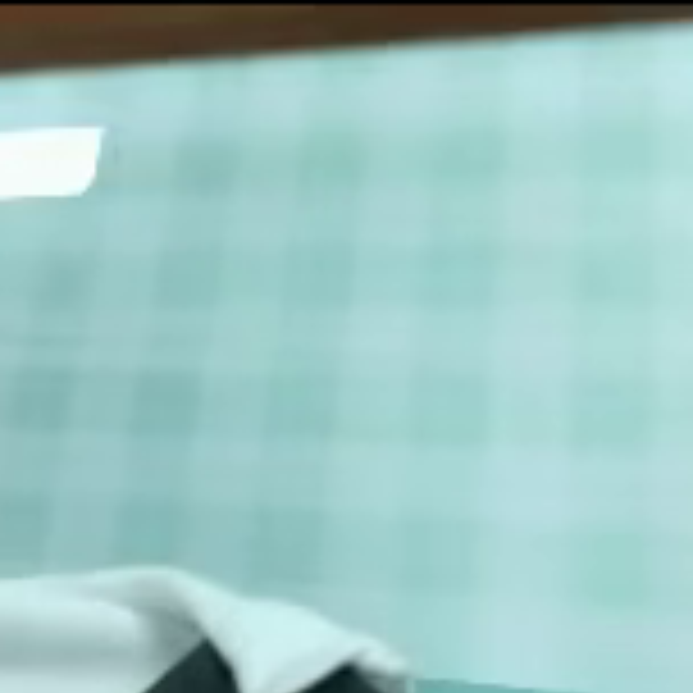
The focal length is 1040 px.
Q1. From the viewpoint of this shot, is point (403,567) under 88 centimeters away? Return a boolean.
A1. True

Q2. Point (2,198) to point (594,284), how far (cm)?
A2. 37.4 centimeters.

Q3. How far off is point (2,198) from whoever took this picture (cm)?
A3. 67.3 centimeters.

Q4. Find the distance between point (294,567) and point (152,544). Answer in cm.
A4. 8.3 centimeters.

Q5. Depth to point (594,284), please. Answer in cm.
A5. 57.3 centimeters.

Q6. Estimate depth: point (294,567). Answer in cm.
A6. 52.9 centimeters.

Q7. How far off is point (152,544) from whoever took this picture (cm)?
A7. 55.4 centimeters.

Q8. What's the camera's distance to point (517,357) (cm)?
A8. 56.2 centimeters.

